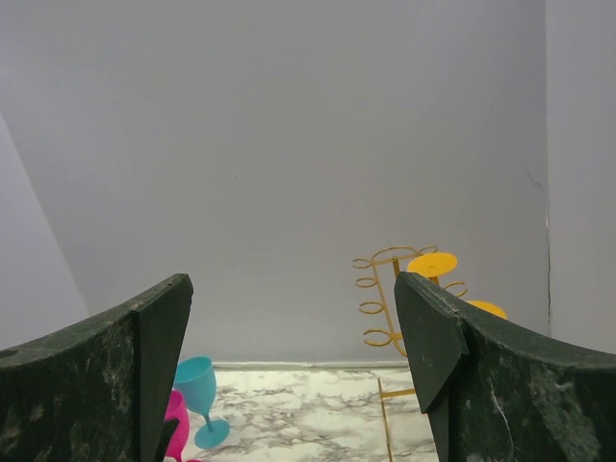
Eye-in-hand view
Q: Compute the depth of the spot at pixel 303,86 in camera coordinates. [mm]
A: 755
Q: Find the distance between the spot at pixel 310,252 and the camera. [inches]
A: 34.5
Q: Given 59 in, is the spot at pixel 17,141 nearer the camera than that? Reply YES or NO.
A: YES
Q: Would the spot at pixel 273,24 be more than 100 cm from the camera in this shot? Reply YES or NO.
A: NO
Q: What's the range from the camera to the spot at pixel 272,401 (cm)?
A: 85.6
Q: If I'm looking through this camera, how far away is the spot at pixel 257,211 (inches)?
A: 34.2
